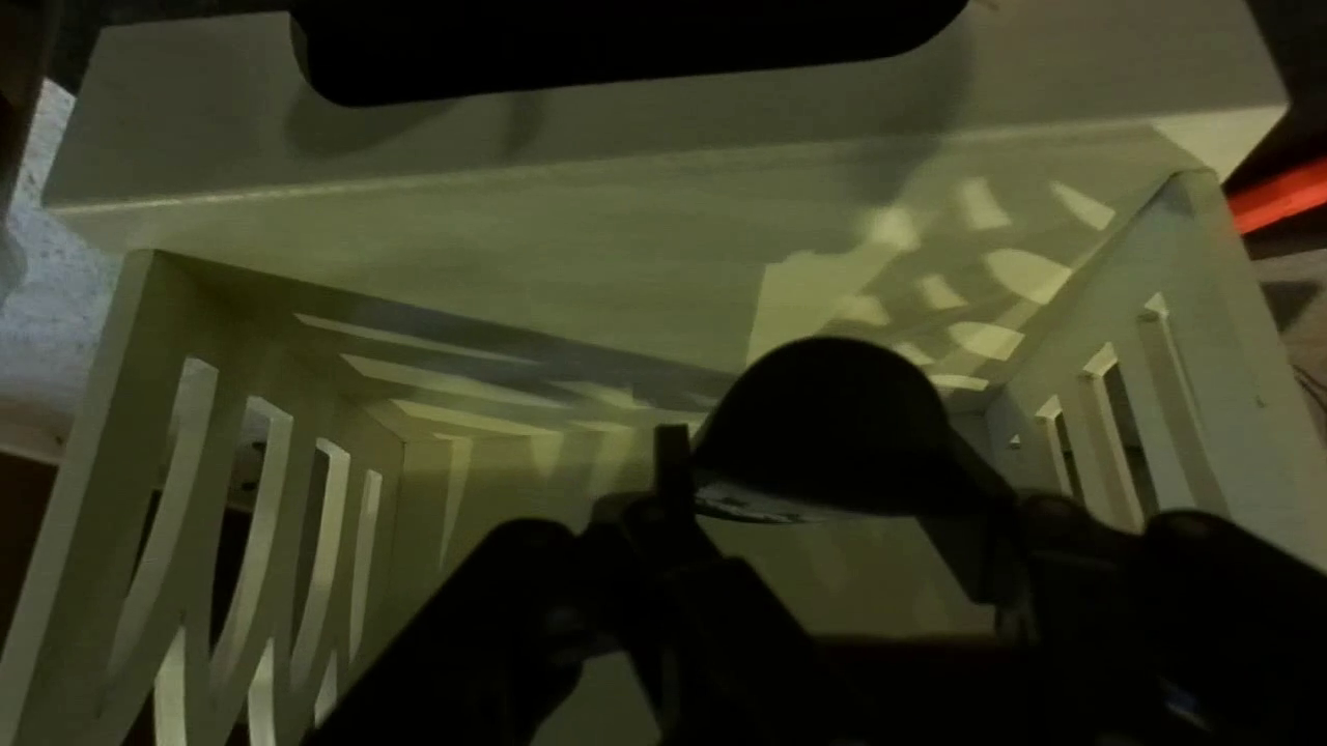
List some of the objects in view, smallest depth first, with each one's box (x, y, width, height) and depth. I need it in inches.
white slatted crate: [0, 0, 1327, 744]; 14.6 in
red plastic object: [1229, 159, 98, 75]; 15.3 in

